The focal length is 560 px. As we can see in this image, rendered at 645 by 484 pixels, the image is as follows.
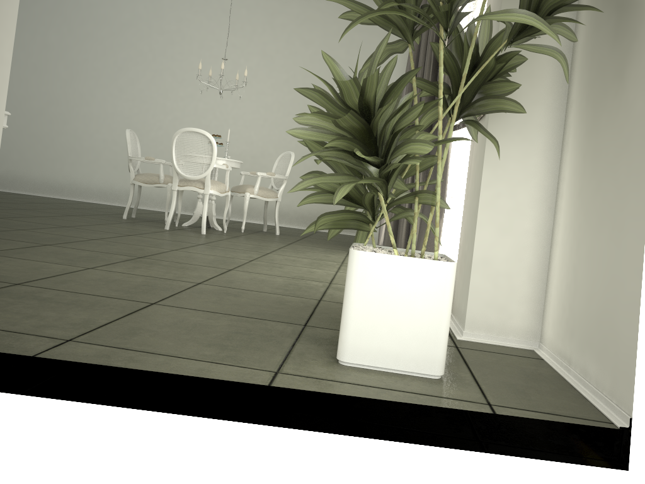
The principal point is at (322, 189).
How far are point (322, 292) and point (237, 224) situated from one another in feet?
17.2

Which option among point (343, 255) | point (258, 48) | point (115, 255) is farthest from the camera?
point (258, 48)

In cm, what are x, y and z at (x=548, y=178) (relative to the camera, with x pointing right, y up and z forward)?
(92, 4, 226)

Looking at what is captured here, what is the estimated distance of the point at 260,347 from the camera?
1782 mm

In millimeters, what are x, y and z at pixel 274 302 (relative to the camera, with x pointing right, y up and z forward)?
(-219, -519, 2562)

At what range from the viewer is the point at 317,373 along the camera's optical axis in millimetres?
1588

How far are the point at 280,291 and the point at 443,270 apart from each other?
4.45 ft

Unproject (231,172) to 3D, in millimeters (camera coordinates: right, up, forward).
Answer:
(-1461, 263, 8924)

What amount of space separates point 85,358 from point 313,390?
614 millimetres

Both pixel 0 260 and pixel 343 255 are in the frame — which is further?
pixel 343 255

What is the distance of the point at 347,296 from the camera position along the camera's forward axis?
1705mm

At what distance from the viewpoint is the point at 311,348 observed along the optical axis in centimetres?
184

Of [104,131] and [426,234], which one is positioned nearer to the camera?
[426,234]

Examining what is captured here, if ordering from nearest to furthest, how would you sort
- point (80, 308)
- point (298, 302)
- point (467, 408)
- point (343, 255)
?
point (467, 408)
point (80, 308)
point (298, 302)
point (343, 255)

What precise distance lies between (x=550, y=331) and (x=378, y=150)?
108 centimetres

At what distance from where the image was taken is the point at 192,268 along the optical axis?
3.27 meters

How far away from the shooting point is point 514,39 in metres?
1.80

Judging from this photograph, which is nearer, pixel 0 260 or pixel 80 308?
pixel 80 308

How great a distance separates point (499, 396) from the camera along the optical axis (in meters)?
1.58

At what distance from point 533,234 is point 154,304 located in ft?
5.09

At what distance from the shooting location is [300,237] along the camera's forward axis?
273 inches

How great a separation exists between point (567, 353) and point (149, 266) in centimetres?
222

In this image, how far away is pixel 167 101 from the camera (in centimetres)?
906
